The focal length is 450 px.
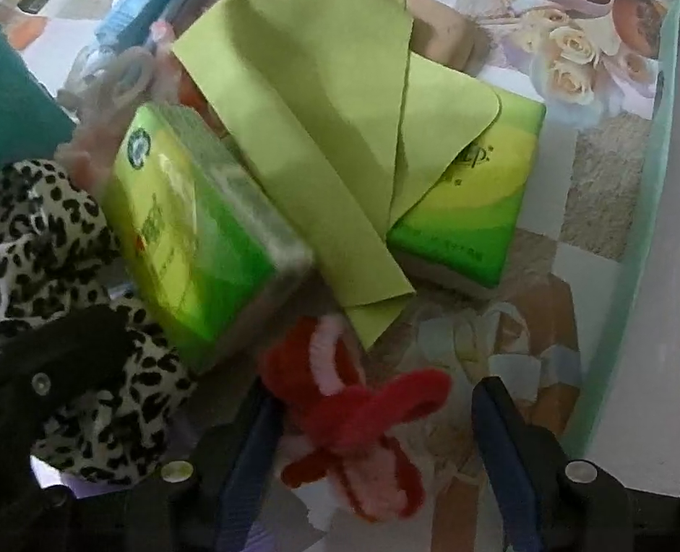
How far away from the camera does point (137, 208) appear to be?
0.113 metres

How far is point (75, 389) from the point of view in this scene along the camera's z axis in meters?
0.086

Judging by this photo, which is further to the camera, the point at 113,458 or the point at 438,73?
the point at 438,73

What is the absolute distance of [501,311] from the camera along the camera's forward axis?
0.129 m

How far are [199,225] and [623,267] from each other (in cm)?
13.0

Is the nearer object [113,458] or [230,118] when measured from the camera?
[113,458]

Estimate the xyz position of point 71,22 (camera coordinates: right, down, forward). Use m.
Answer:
(-0.172, -0.155, 0.206)

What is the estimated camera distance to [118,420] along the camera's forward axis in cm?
9.6

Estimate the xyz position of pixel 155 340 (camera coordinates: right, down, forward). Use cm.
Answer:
(-4.9, 1.7, 11.0)

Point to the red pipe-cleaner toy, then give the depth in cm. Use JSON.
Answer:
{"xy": [359, 418], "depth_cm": 9.4}

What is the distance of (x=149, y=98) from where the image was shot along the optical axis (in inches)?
5.59

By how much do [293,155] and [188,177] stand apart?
0.027 metres

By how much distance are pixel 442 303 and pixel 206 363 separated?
7.1 centimetres

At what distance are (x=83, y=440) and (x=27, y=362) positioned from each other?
2.7 cm

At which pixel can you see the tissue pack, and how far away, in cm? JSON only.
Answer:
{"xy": [200, 223], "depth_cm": 10.3}

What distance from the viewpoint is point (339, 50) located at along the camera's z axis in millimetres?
127

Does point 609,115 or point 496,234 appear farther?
point 609,115

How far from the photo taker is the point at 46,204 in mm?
99

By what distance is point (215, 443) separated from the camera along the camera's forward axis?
8.7cm
